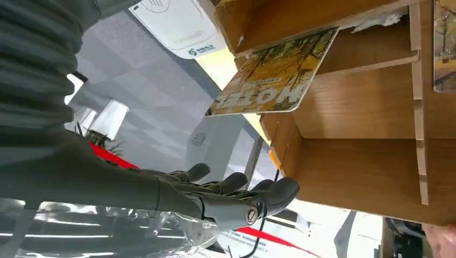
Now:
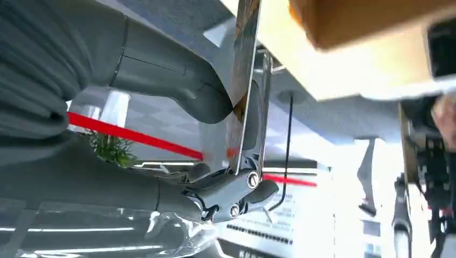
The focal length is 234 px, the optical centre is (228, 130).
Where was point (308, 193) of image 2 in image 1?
[282, 245]
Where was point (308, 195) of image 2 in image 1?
[282, 248]
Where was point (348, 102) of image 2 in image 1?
hidden
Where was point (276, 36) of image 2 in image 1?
hidden
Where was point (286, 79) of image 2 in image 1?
hidden
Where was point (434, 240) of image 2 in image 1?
out of view
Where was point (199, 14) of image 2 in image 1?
hidden
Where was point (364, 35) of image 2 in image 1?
[334, 204]
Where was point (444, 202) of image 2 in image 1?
out of view
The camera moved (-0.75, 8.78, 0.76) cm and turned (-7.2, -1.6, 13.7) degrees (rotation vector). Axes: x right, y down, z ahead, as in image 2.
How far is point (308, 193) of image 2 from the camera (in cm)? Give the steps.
Same point in image 1: (282, 245)
Lens distortion: small
Without the rotation = (282, 245) rotated by (7.2, 1.6, -13.7) degrees = (307, 196)
Disparity in y = 196 - 193 = 3 px, too small to triangulate
Depth by eye: about 534.3 cm
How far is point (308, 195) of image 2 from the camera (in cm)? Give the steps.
Same point in image 1: (282, 248)
Lens distortion: small
Without the rotation = (282, 248) rotated by (7.2, 1.6, -13.7) degrees = (308, 198)
Disparity in y = 198 - 195 = 3 px, too small to triangulate
Depth by eye: about 533.0 cm
